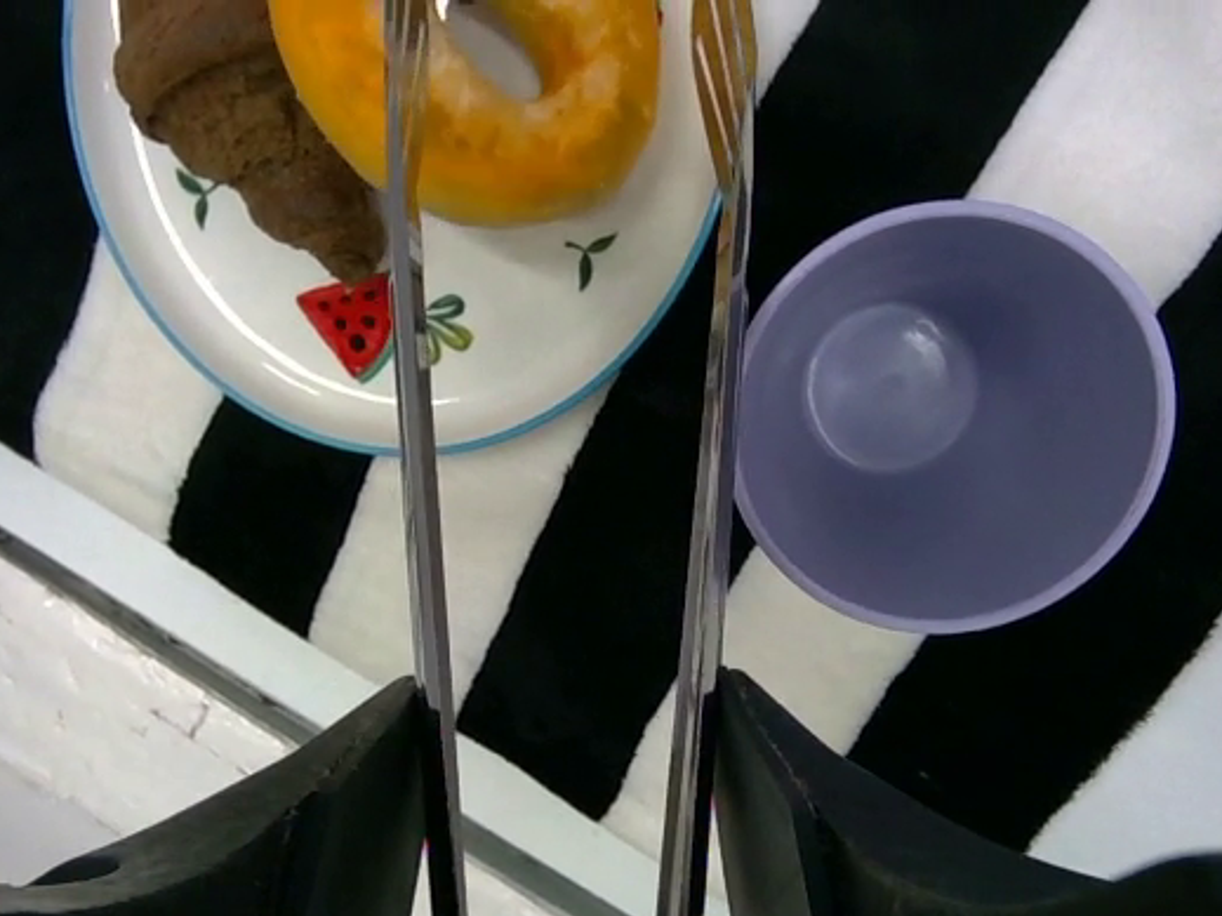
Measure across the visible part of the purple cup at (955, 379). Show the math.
Physical size ~ 7.7 cm
Opposite edges: (955, 201), (955, 632)
Size in the image = 632 - 201 = 431 px
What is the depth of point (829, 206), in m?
0.249
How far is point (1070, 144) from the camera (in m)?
0.232
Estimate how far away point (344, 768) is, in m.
0.100
